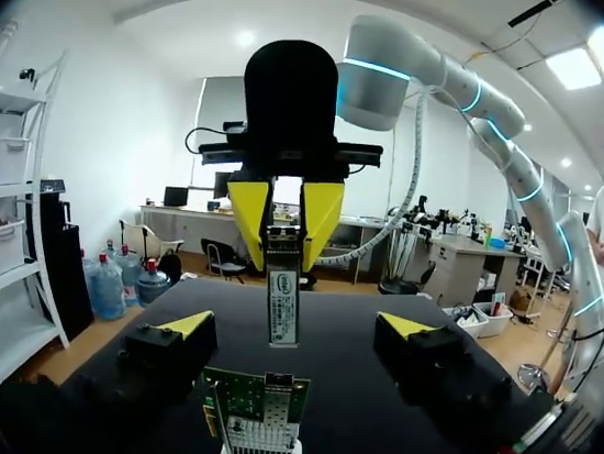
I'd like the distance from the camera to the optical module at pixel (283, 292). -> 0.10 m
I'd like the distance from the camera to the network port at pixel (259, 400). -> 0.11 m
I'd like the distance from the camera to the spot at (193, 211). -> 2.20 m
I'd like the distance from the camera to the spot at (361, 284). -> 2.73 m
